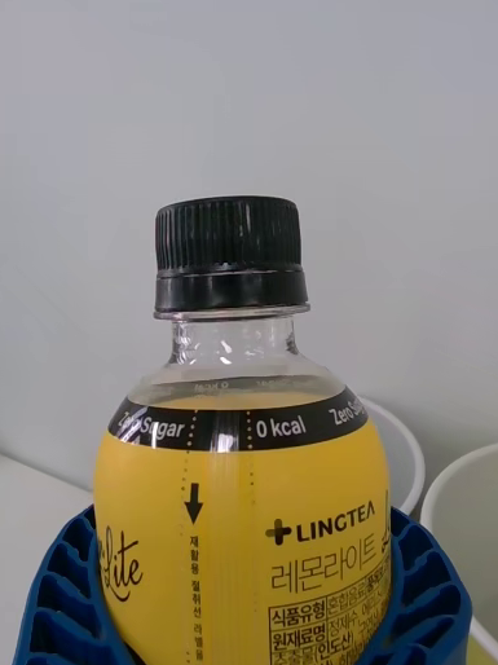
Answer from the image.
Input: Which of the two, the yellow-label plastic bottle at pixel 247,538 or the light green bin at pixel 463,528, is further from the camera?
Output: The light green bin
Input: Which of the two, the surface at 177,431 or the surface at 280,148, is further from the camera?
Output: The surface at 280,148
Input: Which of the two, the surface at 34,401 or the surface at 151,205, is further from the camera?
Output: The surface at 34,401
Input: Which of the two, the surface at 472,351 or the surface at 80,311, is further from the camera?
Output: The surface at 80,311
Input: Estimate depth: the surface at 472,315.
Output: 0.351 meters
